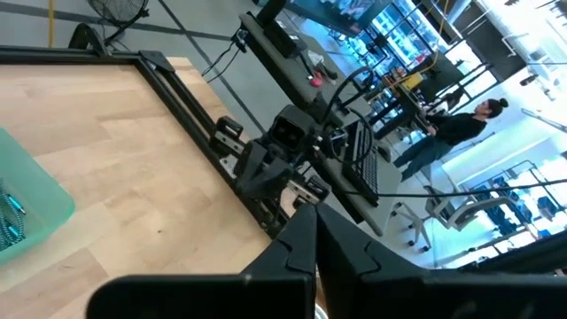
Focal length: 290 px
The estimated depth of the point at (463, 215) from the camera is 374.8 centimetres.
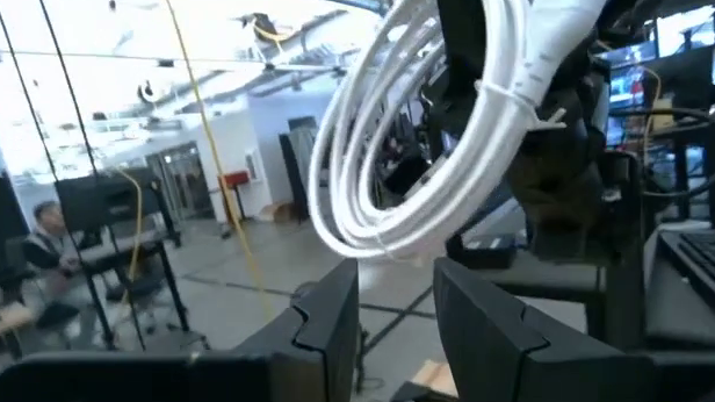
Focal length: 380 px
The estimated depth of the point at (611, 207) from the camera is 28.0 centimetres.
